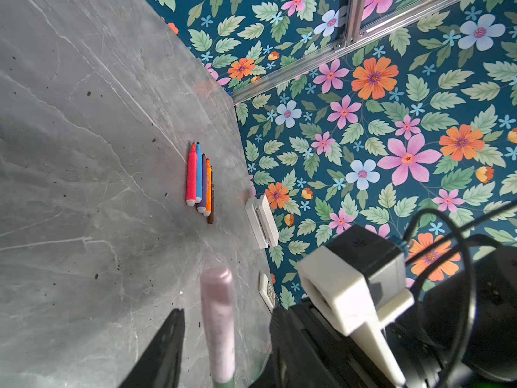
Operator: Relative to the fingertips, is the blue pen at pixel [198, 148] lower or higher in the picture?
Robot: Higher.
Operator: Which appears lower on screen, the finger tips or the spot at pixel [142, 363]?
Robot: The spot at pixel [142, 363].
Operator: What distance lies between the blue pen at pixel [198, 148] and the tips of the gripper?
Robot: Approx. 361 mm.
